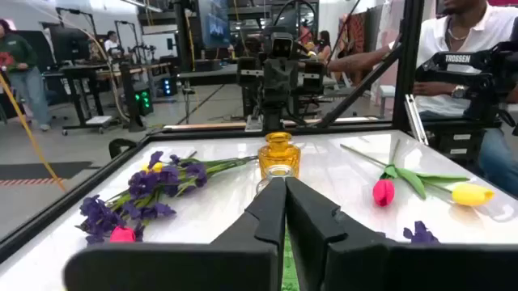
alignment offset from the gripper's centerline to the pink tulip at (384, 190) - 0.18 m to the right, 0.14 m down
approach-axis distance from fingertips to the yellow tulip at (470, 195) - 0.23 m
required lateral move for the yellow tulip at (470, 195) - right
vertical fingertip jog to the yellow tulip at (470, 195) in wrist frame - 0.13 m down
